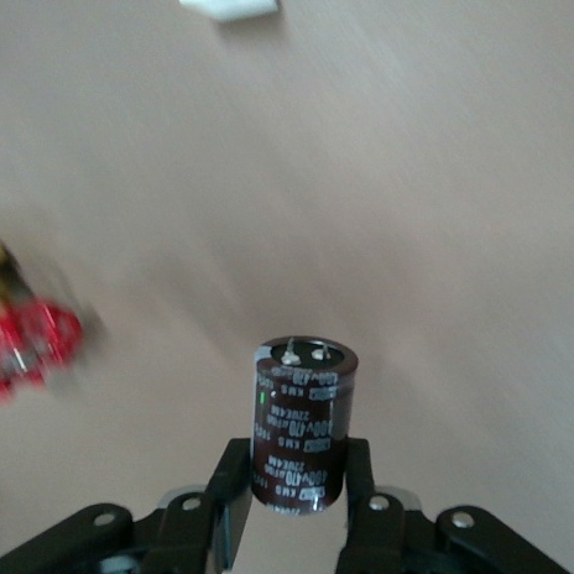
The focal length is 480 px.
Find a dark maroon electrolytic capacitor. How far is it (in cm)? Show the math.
Location: (304, 371)
Endpoints: (301, 514), (306, 337)
Span in the image = sqrt((306 - 301)^2 + (514 - 337)^2) = 177 px
Actual span ≈ 5.3 cm
Distance = focal length * actual span / span in the image = 480 * 5.3 / 177 = 14.4 cm
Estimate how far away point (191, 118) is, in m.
0.188
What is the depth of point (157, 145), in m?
0.194
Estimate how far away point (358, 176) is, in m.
0.181
